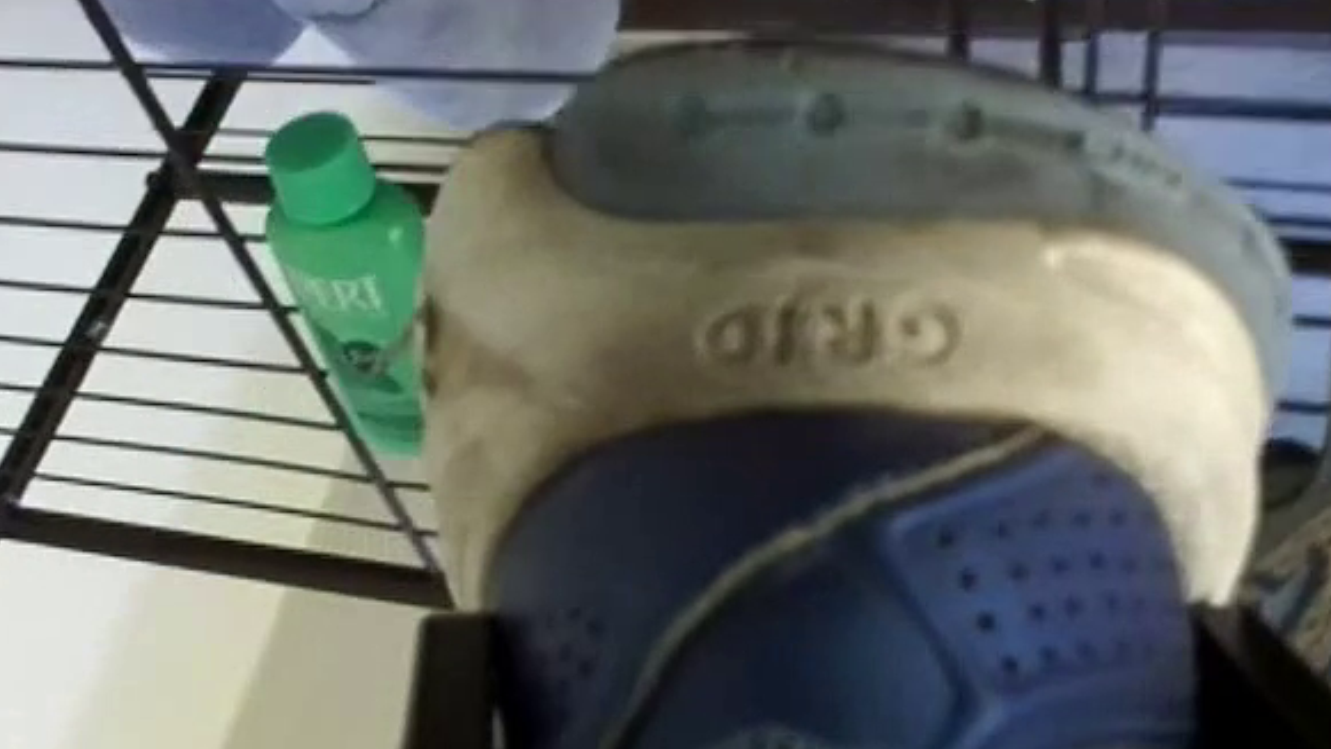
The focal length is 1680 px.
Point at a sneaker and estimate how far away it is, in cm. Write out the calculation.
Position in the image: (853, 314)
Endpoints: (436, 495), (1188, 604)
Size in the image = √((1188 - 436)² + (604 - 495)²) = 760 px
Real size ≈ 6.8 cm
Distance = focal length × real size / size in the image = 1680 × 6.8 / 760 = 15.0 cm
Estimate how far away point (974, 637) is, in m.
0.132
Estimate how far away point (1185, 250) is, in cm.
14.9
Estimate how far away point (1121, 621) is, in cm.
13.8
